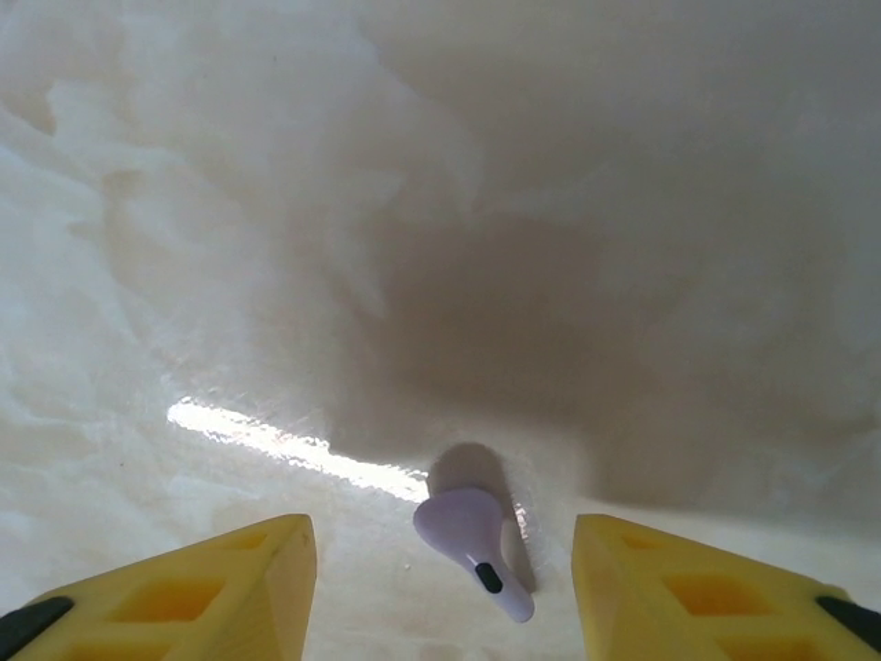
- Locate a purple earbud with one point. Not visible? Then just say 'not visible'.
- column 472, row 544
